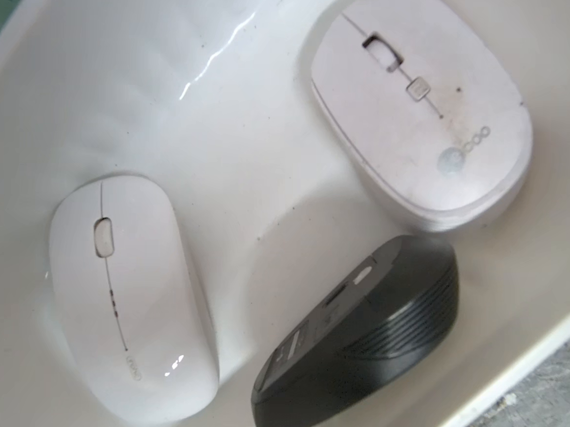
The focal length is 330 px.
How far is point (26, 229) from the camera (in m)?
0.133
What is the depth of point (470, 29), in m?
0.122
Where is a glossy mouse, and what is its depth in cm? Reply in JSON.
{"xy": [133, 312], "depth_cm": 13.4}
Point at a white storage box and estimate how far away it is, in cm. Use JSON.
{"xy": [146, 64], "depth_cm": 12.5}
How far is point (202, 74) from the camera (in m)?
0.142
